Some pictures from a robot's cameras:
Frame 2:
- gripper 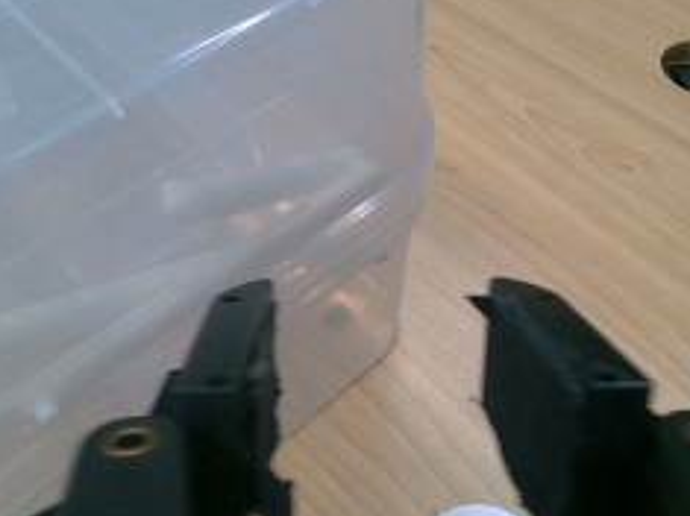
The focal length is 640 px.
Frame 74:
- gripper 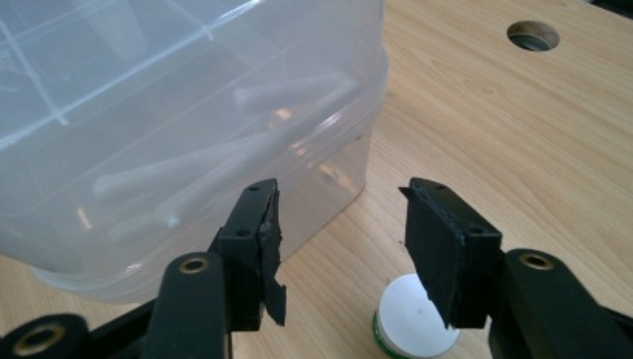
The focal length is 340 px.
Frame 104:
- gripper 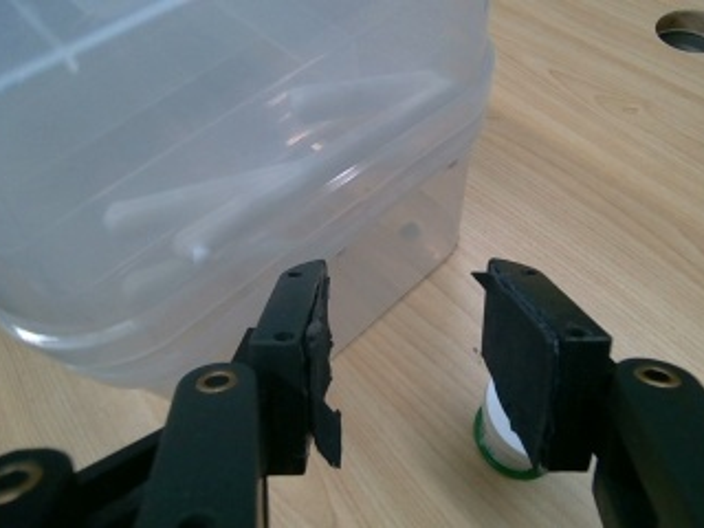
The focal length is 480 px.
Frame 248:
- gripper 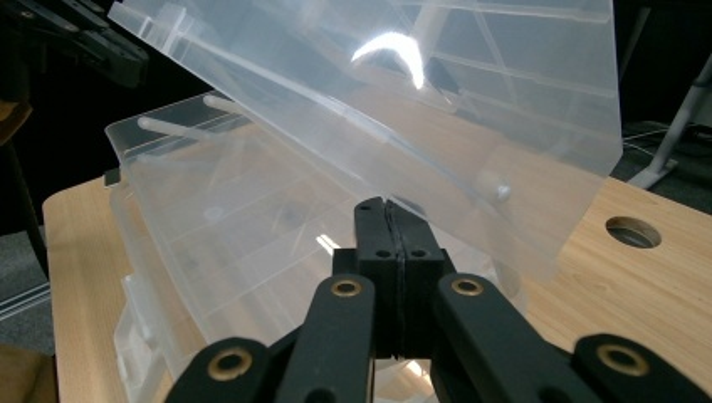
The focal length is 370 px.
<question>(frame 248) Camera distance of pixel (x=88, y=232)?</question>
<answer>The z-distance from the camera to pixel (x=88, y=232) is 44.4 cm.</answer>
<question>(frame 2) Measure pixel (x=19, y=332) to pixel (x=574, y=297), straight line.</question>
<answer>The distance separating pixel (x=19, y=332) and pixel (x=574, y=297) is roughly 23.2 cm.</answer>
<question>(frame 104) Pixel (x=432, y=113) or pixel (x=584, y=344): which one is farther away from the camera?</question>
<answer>Between pixel (x=432, y=113) and pixel (x=584, y=344), the one lying at greater depth is pixel (x=432, y=113).</answer>
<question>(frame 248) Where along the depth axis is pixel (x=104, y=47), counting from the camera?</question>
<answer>The distance from the camera to pixel (x=104, y=47) is 25.8 cm.</answer>
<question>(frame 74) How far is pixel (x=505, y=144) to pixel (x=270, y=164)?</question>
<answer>In the real scene, pixel (x=505, y=144) and pixel (x=270, y=164) are separated by 21.9 cm, point to point.</answer>
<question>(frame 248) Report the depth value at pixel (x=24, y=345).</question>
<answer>Relative to the camera, pixel (x=24, y=345) sits at a depth of 102.4 cm.</answer>
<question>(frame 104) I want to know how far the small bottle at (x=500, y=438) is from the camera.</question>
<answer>The small bottle at (x=500, y=438) is at a depth of 16.7 cm.</answer>
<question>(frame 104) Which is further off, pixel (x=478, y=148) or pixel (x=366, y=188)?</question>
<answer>For pixel (x=478, y=148) versus pixel (x=366, y=188), the deeper object is pixel (x=478, y=148).</answer>
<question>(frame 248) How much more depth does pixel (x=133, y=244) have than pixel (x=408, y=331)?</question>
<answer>The difference in camera distance, pixel (x=133, y=244) minus pixel (x=408, y=331), is 20.0 cm.</answer>
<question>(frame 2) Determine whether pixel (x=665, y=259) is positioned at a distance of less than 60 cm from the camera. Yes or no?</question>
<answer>Yes</answer>
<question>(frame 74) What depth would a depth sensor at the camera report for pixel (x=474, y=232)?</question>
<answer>Pixel (x=474, y=232) appears at a camera distance of 7.3 cm.</answer>
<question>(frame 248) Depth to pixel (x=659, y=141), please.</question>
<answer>The picture puts pixel (x=659, y=141) at a depth of 165.4 cm.</answer>
